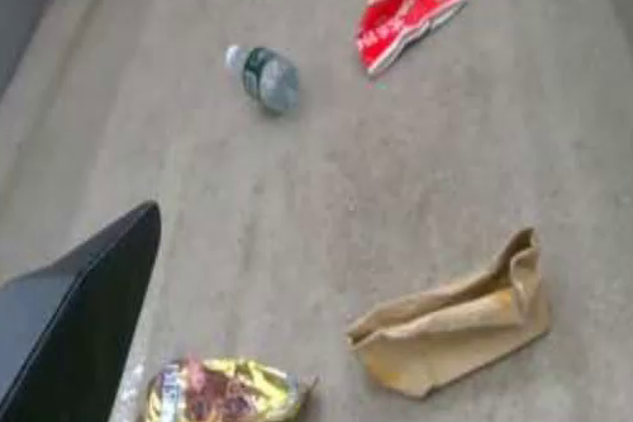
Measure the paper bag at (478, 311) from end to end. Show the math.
Physical size ≈ 16.8 cm
Edge pixels: (366, 371), (541, 278)
Size in pixels = √((541 - 366)² + (371 - 278)²) = 198 px
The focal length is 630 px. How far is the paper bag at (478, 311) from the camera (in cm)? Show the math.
Depth = focal length × physical size / size in pixels = 630 × 16.8 / 198 = 53.5 cm
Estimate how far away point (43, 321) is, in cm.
8.6
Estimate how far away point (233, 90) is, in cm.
97.5
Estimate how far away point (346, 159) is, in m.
0.795
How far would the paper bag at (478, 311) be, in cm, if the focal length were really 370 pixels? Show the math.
Depth = focal length × physical size / size in pixels = 370 × 16.8 / 198 = 31.4 cm
